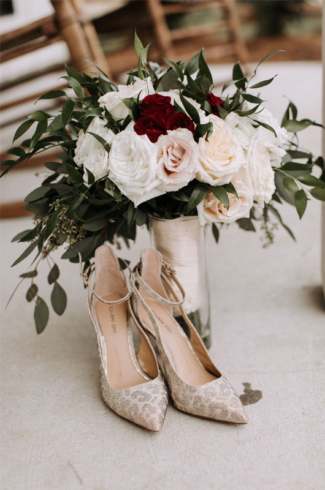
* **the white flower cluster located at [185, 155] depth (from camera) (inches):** 31.7
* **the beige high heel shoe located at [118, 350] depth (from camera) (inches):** 36.8
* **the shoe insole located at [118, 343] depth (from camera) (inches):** 37.1
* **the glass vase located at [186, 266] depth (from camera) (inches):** 36.8
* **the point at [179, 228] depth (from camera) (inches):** 35.6
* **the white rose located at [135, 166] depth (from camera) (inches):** 31.5
